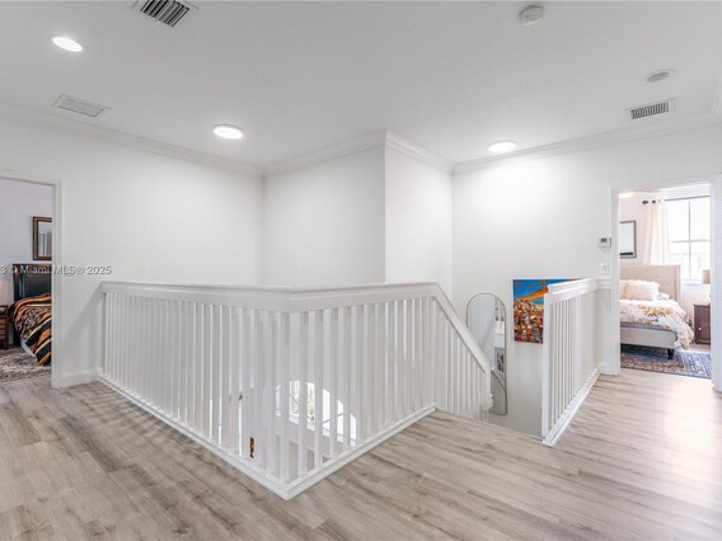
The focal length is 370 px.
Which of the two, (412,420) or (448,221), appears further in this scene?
(448,221)

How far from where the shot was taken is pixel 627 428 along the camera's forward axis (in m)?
2.54

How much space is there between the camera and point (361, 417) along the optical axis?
2156mm

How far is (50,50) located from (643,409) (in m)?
4.97

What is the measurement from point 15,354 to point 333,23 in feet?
18.9

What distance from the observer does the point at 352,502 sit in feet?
5.46

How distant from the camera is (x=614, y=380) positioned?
373cm

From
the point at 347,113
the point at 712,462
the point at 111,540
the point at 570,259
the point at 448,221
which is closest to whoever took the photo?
the point at 111,540

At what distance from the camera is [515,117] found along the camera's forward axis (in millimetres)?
3425

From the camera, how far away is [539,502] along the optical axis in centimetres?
168

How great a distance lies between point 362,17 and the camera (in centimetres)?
207

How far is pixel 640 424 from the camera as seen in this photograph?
2.61 m

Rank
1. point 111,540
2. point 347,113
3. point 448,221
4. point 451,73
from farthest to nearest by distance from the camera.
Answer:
point 448,221 > point 347,113 > point 451,73 > point 111,540

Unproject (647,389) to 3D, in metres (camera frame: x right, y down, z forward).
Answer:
(2.65, 1.10, 3.43)

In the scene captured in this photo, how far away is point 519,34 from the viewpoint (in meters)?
2.24

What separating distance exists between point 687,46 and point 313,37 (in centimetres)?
237

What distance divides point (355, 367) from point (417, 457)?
606mm

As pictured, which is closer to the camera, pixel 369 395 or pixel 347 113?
pixel 369 395

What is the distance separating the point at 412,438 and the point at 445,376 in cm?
78

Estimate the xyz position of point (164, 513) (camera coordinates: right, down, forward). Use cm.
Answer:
(-86, 106, 158)

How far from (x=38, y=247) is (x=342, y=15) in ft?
21.9

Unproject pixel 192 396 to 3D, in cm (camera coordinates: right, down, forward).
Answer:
(-109, 82, 233)
